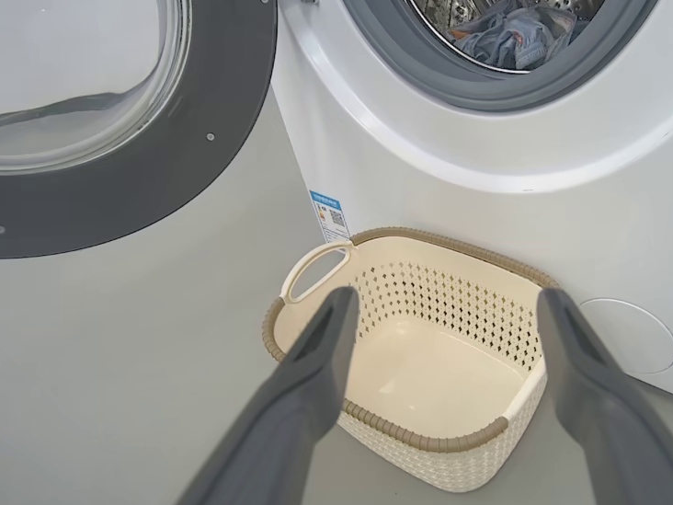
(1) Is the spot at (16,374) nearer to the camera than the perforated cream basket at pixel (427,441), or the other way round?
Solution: perforated cream basket at pixel (427,441)
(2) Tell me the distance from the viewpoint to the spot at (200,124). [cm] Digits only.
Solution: 48.1
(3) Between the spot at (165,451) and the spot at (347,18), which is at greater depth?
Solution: spot at (165,451)
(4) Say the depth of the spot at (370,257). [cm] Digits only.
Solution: 55.1
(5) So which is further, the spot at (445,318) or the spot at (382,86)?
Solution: spot at (445,318)
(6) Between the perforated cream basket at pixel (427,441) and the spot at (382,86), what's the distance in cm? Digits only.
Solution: 33.8
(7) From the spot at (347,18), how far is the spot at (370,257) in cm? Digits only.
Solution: 26.2
